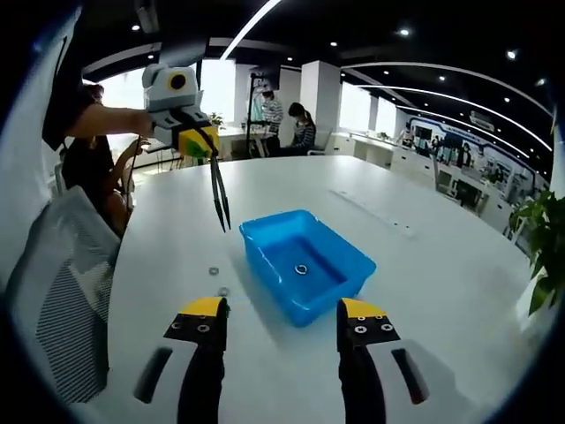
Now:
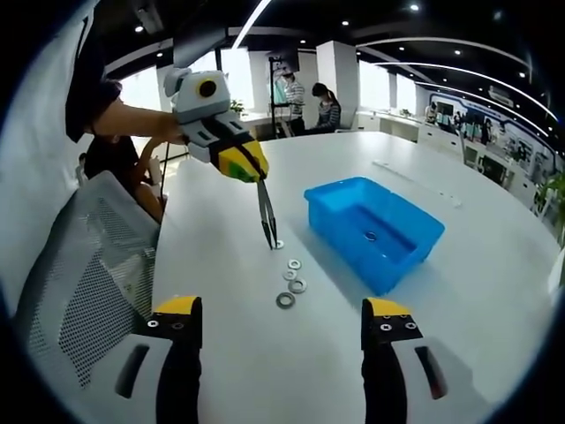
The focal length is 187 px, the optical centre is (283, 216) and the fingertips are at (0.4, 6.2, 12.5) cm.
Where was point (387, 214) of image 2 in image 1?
[322, 247]
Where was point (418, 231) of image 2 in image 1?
[350, 268]
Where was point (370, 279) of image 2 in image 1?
[289, 312]
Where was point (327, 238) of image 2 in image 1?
[256, 270]
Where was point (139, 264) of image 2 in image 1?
[101, 277]
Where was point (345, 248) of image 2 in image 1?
[269, 281]
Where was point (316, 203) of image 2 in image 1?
[249, 236]
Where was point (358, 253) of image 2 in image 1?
[278, 288]
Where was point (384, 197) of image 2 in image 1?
[321, 231]
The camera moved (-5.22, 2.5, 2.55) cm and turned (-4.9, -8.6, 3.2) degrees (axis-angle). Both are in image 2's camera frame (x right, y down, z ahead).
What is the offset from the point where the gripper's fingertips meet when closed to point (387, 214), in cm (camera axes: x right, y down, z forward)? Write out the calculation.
Same point in image 1: (322, 247)
Lens distortion: too large to triangulate
Estimated depth ≈ 26.0 cm
Right of the camera ≈ 16.2 cm
Down from the camera ≈ -0.4 cm
Offset = (right, down, depth) - fingertips = (16.2, -0.4, 26.0) - (0.4, 6.2, 12.5) = (15.8, -6.6, 13.5) cm
Between the fingers? no
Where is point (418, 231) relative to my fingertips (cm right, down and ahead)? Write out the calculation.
Same point in image 1: (350, 268)
Lens distortion: too large to triangulate
Estimated depth ≈ 20.8 cm
Right of the camera ≈ 18.7 cm
Down from the camera ≈ 2.1 cm
Offset = (right, down, depth) - fingertips = (18.7, 2.1, 20.8) - (0.4, 6.2, 12.5) = (18.3, -4.1, 8.3) cm
Between the fingers? no
